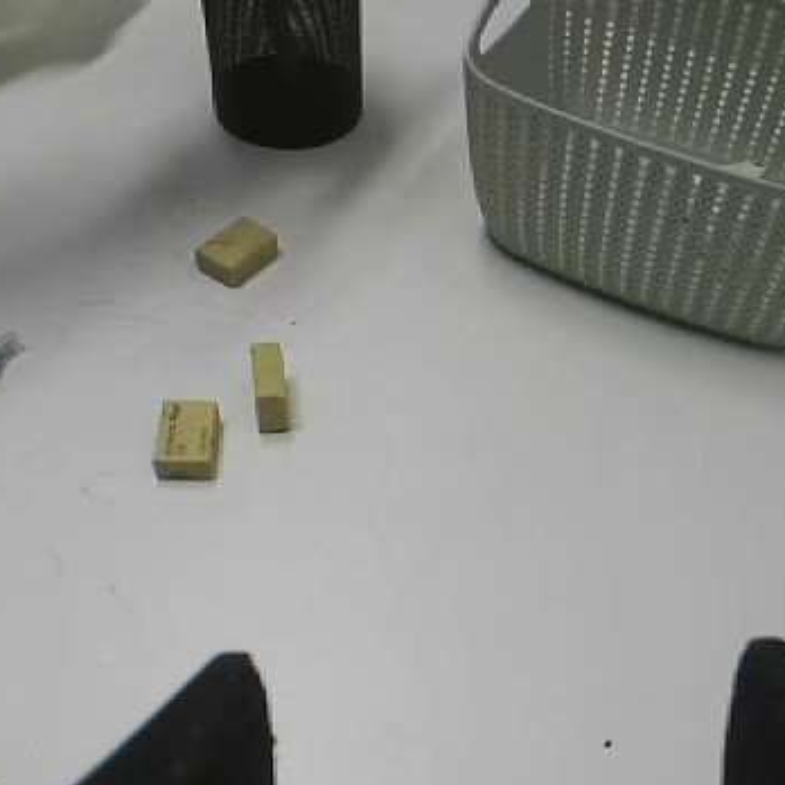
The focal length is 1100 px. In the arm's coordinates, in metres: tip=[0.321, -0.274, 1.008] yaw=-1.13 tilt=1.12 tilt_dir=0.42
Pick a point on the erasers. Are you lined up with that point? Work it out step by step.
Erasers: pixel (237, 251)
Spot straight below the gripper: below the image
Error right in the image: about -0.104 m
Error up in the image: about 0.343 m
Image right, in the arm's axes = (cos(yaw), sin(yaw)) = (cos(-1.13), sin(-1.13)) = (0.427, -0.904)
Image up, in the arm's axes = (-sin(yaw), cos(yaw)) = (0.904, 0.427)
Move = error right * image right + error up * image up = -0.104 * (0.427, -0.904) + 0.343 * (0.904, 0.427) = (0.266, 0.240) m
Goal = tip + move = (0.321, -0.274) + (0.266, 0.240) = (0.587, -0.034) m
Length of the move = sqrt(0.266^2 + 0.240^2) = 0.358 m
Lined up (within 0.02 m)? 0.358 >= 0.02, so no
